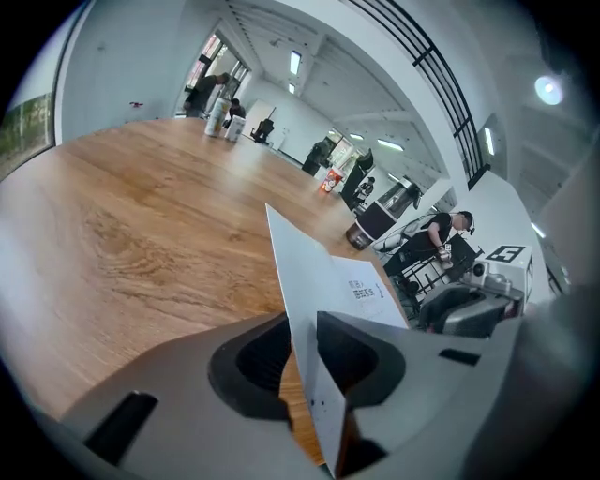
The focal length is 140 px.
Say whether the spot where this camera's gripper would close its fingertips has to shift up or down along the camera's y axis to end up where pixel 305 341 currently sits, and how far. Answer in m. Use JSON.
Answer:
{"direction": "down", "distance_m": 0.028}

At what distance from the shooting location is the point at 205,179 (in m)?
0.240

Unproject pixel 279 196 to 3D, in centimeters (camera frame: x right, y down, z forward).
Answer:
(-6.3, -12.2, 36.9)

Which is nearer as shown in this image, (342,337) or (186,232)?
(342,337)

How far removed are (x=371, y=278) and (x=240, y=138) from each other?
33.11 inches

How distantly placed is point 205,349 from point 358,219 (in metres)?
0.440

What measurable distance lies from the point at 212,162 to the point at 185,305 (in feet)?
1.125

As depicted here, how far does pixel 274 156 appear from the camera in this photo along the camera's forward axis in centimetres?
67.0

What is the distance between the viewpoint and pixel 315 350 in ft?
0.332

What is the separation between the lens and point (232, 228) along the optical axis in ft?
0.669

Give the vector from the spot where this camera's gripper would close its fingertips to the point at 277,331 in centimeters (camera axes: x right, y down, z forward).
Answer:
(-2.5, 0.7, -2.6)

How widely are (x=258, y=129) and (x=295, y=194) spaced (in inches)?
199.11

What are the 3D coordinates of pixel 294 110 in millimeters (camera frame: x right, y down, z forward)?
(-343, -5417, 4566)

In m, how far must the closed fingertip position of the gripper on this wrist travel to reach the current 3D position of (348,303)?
0.112

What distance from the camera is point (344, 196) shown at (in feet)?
4.096

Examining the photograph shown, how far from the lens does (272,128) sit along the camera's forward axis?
389.7 cm

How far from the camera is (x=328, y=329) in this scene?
3.43 inches

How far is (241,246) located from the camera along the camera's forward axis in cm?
19.2

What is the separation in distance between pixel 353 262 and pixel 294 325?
26.7 centimetres

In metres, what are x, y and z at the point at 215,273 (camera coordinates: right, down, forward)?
(-0.101, 0.037, 0.145)

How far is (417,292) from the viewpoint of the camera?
8.006 feet

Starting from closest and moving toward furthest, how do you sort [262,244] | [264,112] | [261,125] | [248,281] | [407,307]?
[248,281] < [262,244] < [407,307] < [261,125] < [264,112]

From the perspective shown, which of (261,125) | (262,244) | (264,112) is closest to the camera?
(262,244)

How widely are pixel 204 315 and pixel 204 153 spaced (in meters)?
0.409

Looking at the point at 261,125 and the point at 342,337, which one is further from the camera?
the point at 261,125

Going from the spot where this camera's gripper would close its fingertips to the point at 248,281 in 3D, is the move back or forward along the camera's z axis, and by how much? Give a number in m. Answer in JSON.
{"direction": "forward", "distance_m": 0.054}

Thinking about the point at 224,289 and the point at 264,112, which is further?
the point at 264,112
